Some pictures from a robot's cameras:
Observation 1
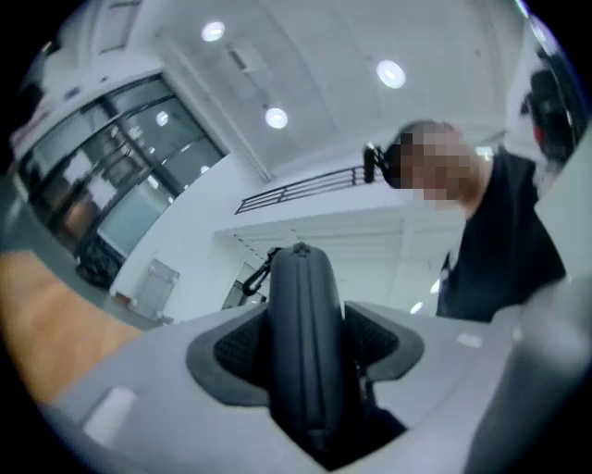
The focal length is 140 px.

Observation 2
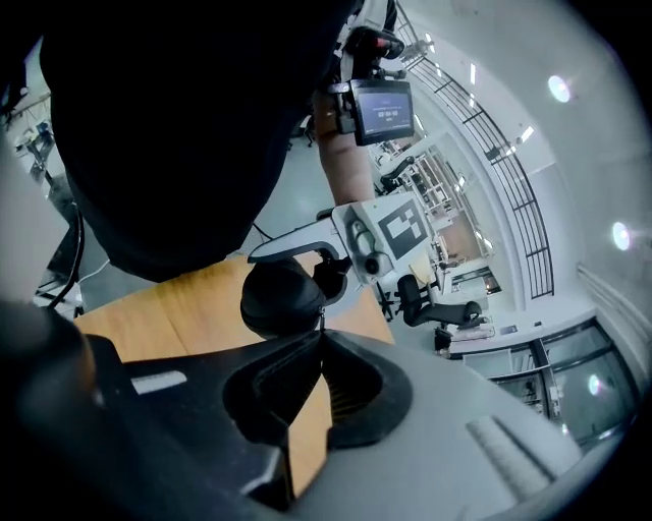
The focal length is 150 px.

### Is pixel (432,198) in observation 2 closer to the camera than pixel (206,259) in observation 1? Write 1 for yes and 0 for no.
0

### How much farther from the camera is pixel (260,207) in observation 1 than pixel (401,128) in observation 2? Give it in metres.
2.3 m

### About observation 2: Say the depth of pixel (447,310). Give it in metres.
1.3 m

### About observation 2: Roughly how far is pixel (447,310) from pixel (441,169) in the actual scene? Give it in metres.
4.0 m

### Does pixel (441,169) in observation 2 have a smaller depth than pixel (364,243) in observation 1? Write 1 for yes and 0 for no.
0

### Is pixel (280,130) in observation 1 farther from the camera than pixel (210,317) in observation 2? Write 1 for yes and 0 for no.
1

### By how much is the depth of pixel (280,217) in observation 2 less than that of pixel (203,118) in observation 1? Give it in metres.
0.8 m

